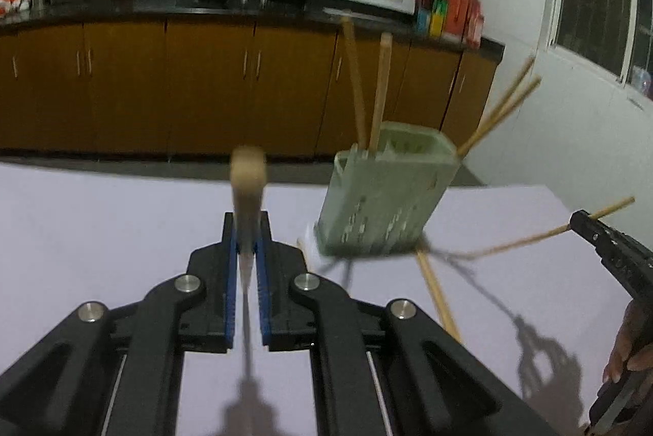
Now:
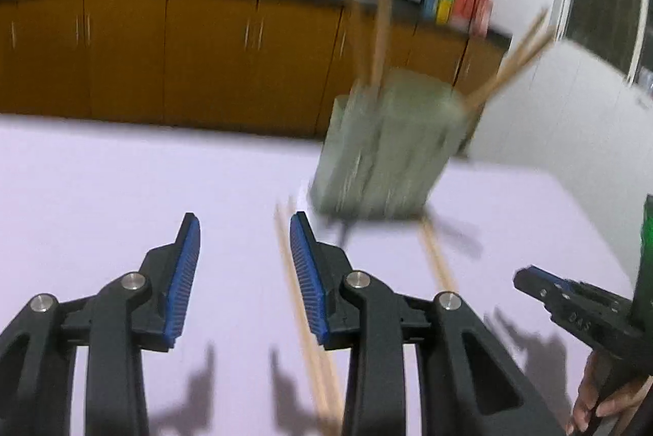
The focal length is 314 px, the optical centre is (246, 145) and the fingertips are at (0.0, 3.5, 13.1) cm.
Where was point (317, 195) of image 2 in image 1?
[322, 238]
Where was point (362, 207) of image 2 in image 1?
[363, 245]
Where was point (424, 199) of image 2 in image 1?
[419, 232]
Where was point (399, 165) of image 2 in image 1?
[396, 206]
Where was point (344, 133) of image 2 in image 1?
[346, 182]
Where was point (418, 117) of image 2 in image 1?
[414, 163]
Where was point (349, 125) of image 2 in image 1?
[350, 175]
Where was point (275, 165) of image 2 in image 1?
[282, 207]
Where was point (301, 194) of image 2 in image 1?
[308, 237]
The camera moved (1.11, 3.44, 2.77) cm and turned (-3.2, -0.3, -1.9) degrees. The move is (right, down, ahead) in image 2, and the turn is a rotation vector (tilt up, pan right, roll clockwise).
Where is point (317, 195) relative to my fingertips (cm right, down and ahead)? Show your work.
Match in image 1: (322, 238)
Lens distortion: too large to triangulate
Depth ≈ 32.0 cm
Right of the camera ≈ 7.5 cm
Down from the camera ≈ 5.2 cm
From the fingertips = (right, down, depth) - fingertips = (7.5, 5.2, 32.0) - (0.0, 3.5, 13.1) = (7.5, 1.7, 18.9) cm
Would the fingertips close on that exact spot? no
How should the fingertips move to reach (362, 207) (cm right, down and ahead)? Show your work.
Match in image 1: (363, 245)
Lens distortion: too large to triangulate
Depth ≈ 30.6 cm
Right of the camera ≈ 12.1 cm
Down from the camera ≈ 6.4 cm
From the fingertips = (right, down, depth) - fingertips = (12.1, 6.4, 30.6) - (0.0, 3.5, 13.1) = (12.1, 2.9, 17.5) cm
Would the fingertips close on that exact spot? no
